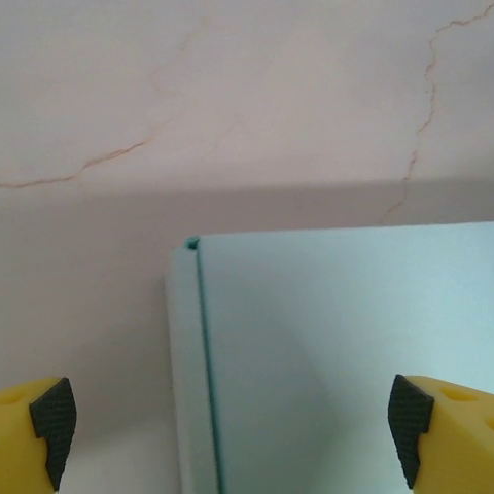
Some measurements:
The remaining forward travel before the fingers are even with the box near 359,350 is 2.4 cm.
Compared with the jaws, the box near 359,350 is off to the right.
